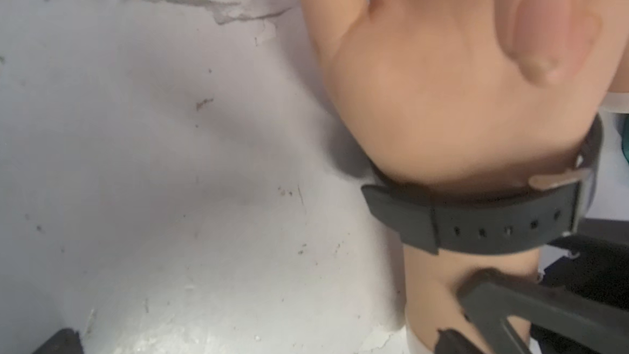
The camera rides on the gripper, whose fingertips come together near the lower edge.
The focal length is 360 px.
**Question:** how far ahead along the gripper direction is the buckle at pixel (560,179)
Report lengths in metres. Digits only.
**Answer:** 0.029

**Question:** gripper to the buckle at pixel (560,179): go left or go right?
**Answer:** right

